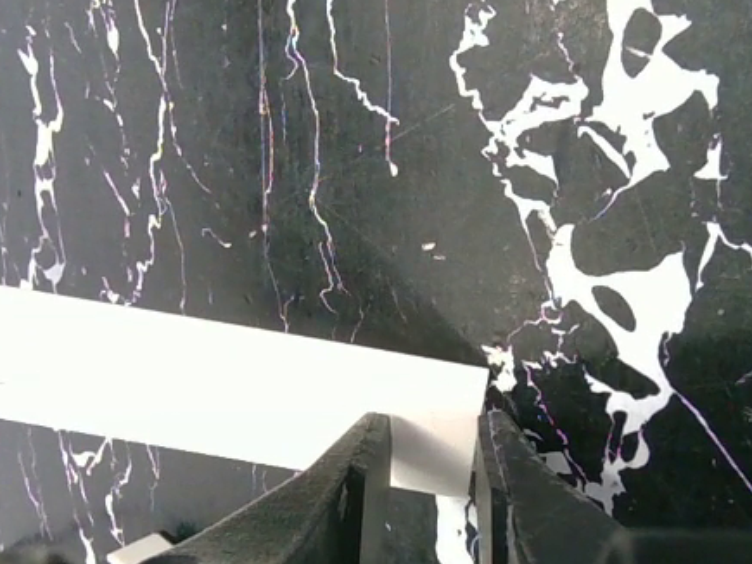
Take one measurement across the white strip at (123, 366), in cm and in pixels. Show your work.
True size: about 2.7 cm
Edges: (111, 436), (134, 308)
Size in pixels = sqrt((134 - 111)^2 + (436 - 308)^2) = 130 px
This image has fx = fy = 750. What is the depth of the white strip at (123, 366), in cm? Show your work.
Depth = focal length * true size / size in pixels = 750 * 2.7 / 130 = 15.6 cm
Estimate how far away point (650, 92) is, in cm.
11.7
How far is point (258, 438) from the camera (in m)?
0.15
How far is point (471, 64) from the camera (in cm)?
13.7
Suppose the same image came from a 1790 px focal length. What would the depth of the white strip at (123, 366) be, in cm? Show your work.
Depth = focal length * true size / size in pixels = 1790 * 2.7 / 130 = 37.2 cm
